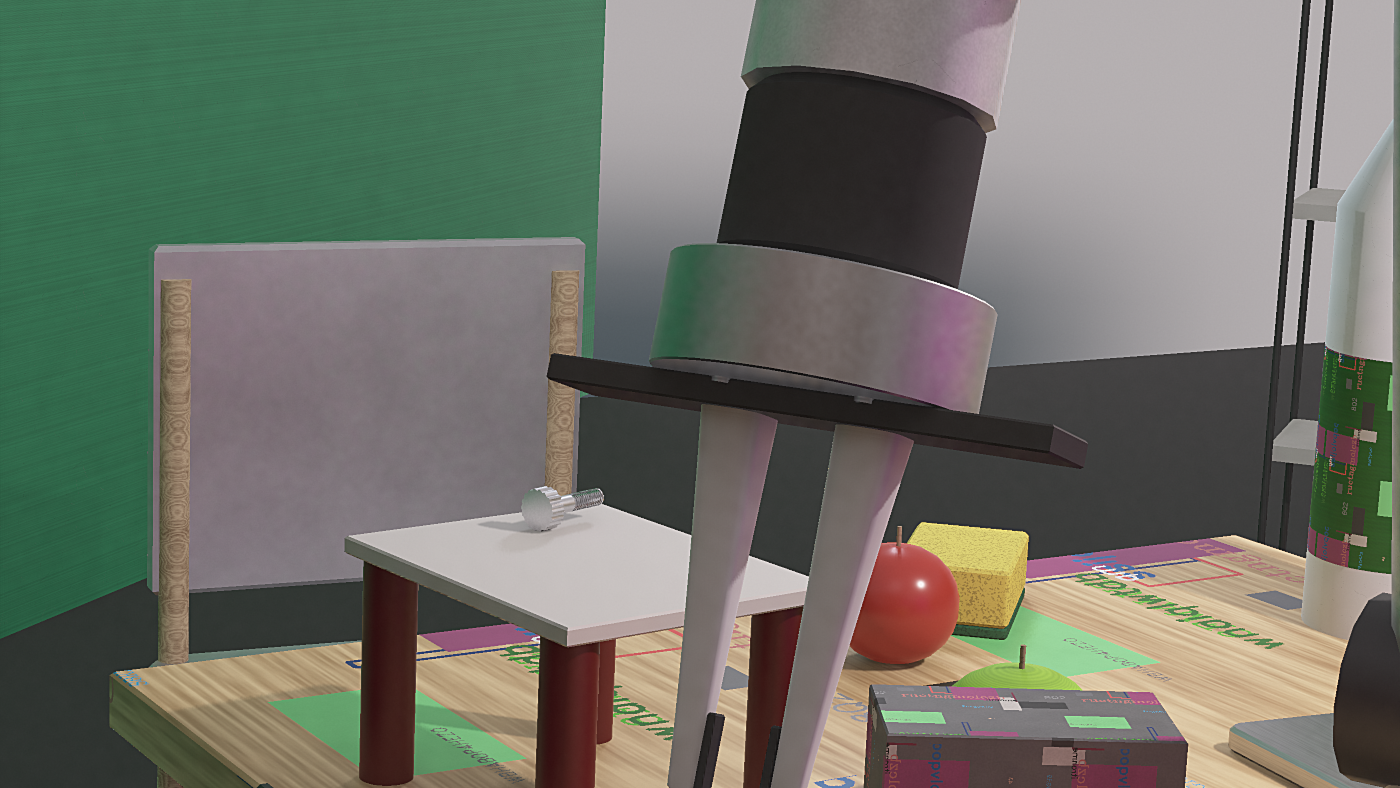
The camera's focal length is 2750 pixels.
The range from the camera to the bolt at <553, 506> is 121 cm.
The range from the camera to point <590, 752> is 109 cm.
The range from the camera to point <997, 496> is 545 cm.
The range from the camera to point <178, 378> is 251 cm.
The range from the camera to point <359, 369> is 259 cm.
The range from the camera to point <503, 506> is 268 cm.
